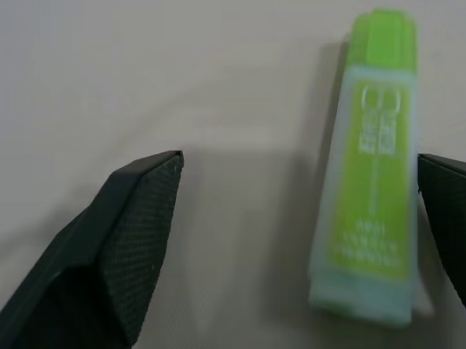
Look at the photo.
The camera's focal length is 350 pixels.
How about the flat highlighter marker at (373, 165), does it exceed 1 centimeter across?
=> yes
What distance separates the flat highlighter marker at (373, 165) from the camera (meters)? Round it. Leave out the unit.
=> 0.09
